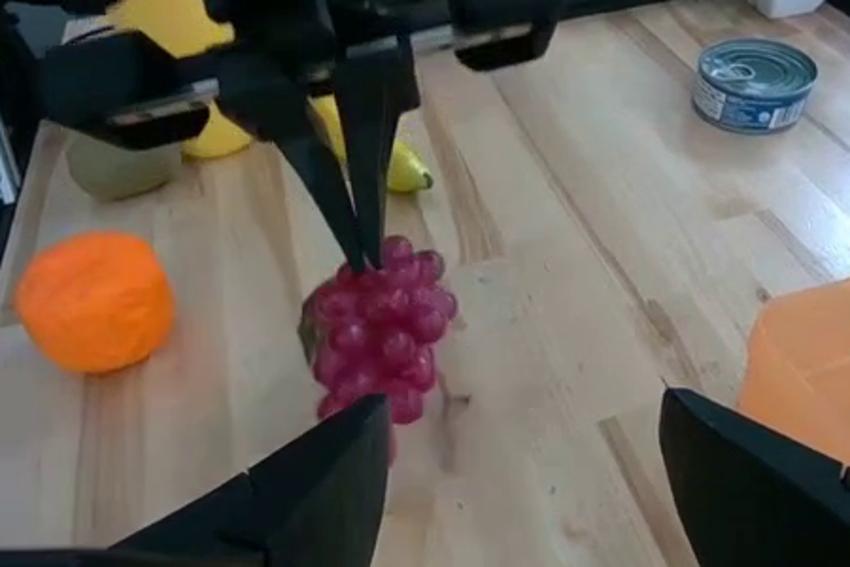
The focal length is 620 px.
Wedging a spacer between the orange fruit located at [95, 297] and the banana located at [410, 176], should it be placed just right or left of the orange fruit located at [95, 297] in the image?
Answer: right
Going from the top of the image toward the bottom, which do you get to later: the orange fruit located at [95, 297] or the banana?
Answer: the orange fruit
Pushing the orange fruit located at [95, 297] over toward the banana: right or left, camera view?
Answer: right
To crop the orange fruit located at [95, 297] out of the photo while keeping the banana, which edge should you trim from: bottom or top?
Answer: bottom
